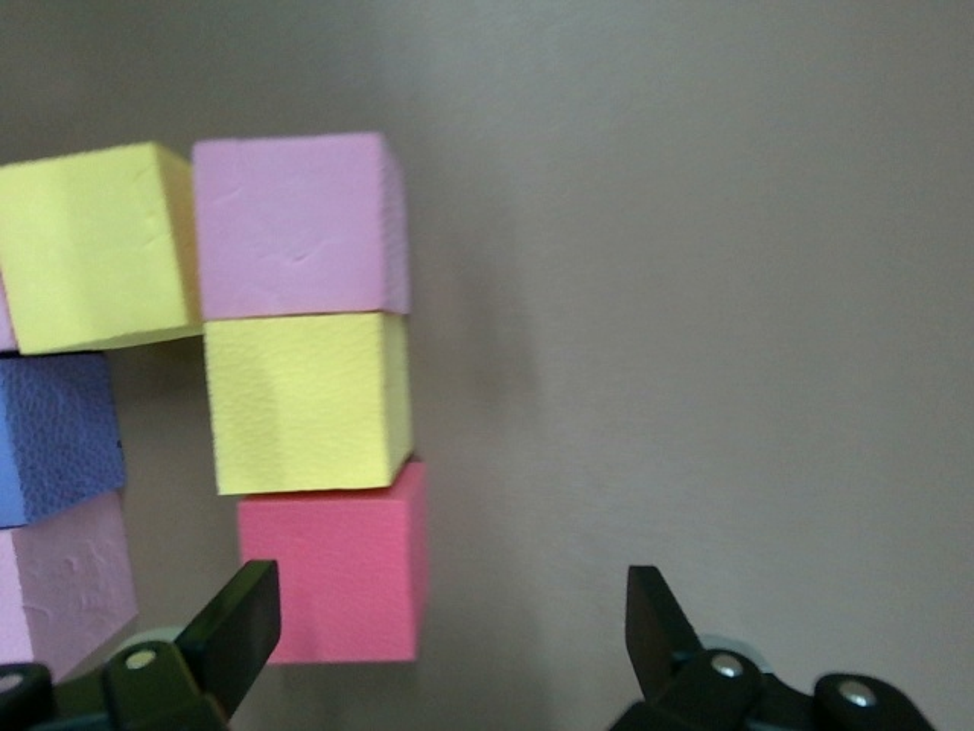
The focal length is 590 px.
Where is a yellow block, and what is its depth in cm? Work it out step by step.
Position in the image: (309, 405)
Edges: (305, 316), (313, 491)
Apparent size = √((313 − 305)² + (491 − 316)²) = 175 px
Real size ≈ 5.9 cm
Distance = focal length × real size / apparent size = 590 × 5.9 / 175 = 19.9 cm
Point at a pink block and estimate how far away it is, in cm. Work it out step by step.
Position in the image: (299, 224)
Edges: (296, 137), (305, 312)
Apparent size = √((305 − 296)² + (312 − 137)²) = 175 px
Real size ≈ 5.8 cm
Distance = focal length × real size / apparent size = 590 × 5.8 / 175 = 19.6 cm
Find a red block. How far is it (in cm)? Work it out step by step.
Position in the image: (335, 564)
Edges: (331, 494), (338, 663)
Apparent size = √((338 − 331)² + (663 − 494)²) = 169 px
Real size ≈ 6.0 cm
Distance = focal length × real size / apparent size = 590 × 6.0 / 169 = 20.9 cm
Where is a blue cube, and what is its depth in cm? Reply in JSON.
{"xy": [54, 434], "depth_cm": 21.9}
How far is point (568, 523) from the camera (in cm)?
26.5
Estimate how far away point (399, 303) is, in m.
0.231
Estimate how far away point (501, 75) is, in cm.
25.4
